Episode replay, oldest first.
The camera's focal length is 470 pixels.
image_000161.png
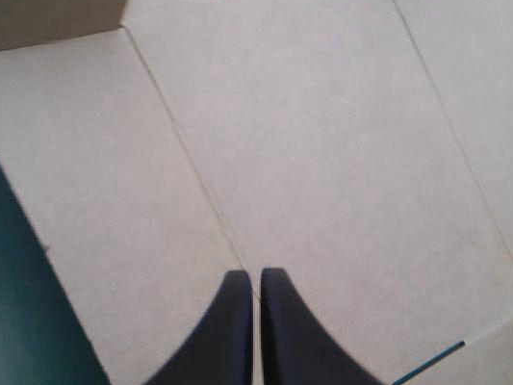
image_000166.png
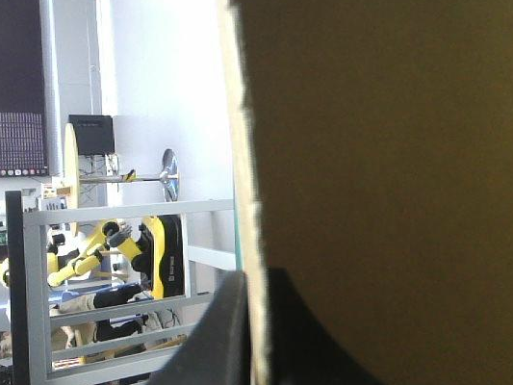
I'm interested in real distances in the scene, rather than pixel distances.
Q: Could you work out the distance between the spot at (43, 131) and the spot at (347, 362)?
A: That's roughly 612.1 centimeters.
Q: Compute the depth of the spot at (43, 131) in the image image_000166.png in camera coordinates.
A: The spot at (43, 131) in the image image_000166.png sits about 560.5 centimeters away.
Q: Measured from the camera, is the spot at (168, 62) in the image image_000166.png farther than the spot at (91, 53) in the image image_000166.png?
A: no
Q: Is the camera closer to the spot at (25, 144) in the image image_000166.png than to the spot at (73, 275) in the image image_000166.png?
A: no
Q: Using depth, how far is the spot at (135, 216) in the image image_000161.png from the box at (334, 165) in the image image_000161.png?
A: It comes to 12.9 centimeters.
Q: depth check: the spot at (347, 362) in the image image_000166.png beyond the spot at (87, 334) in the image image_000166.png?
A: no
